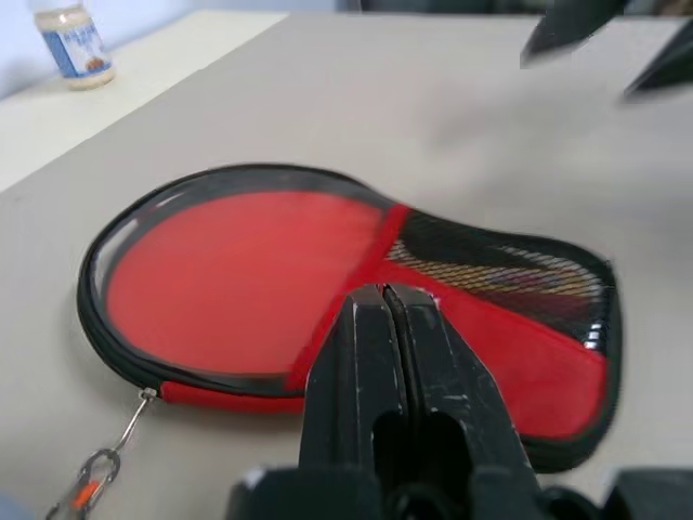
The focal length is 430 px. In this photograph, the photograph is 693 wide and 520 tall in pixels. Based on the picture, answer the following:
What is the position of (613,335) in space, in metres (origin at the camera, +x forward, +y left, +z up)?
(0.177, -0.112, -0.031)

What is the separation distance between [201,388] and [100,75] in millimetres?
606

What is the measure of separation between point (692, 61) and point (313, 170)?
0.651ft

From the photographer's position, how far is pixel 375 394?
60mm

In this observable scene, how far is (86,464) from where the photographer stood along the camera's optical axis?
6.97 inches

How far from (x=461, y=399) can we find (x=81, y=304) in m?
0.203

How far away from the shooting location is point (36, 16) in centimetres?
54.4

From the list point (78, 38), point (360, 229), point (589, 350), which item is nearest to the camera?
point (589, 350)

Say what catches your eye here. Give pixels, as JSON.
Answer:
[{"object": "chain", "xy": [108, 459]}]

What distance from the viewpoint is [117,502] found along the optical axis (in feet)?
0.545

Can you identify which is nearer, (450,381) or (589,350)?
(450,381)

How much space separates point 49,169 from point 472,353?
46.9 cm

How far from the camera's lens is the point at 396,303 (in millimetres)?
80

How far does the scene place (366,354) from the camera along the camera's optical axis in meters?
0.067

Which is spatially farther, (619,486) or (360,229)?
(360,229)

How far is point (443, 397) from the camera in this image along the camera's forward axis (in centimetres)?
6.1

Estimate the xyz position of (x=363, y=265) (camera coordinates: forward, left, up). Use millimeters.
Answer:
(215, -8, -2)

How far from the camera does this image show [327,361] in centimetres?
7.1
